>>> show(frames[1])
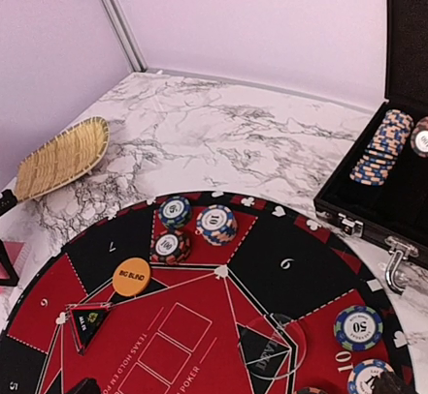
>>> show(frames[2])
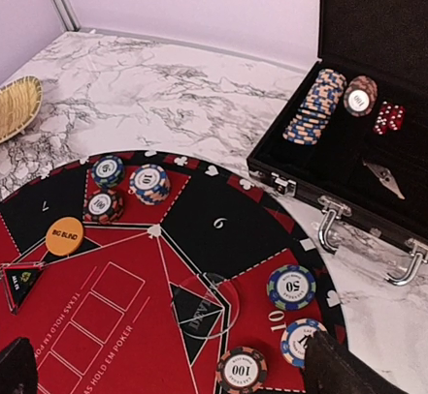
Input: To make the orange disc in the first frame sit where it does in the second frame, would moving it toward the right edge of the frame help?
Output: no
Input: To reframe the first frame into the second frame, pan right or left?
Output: right
